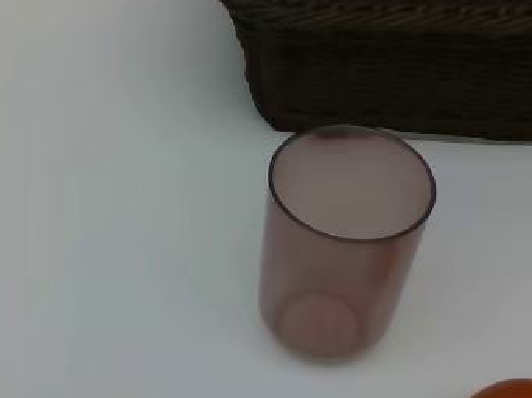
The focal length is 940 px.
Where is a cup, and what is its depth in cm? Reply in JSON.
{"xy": [349, 187], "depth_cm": 43.5}
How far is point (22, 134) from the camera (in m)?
0.553
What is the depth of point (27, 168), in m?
0.535
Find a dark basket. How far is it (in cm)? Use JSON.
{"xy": [529, 11], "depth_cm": 47.0}
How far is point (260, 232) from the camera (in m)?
0.512
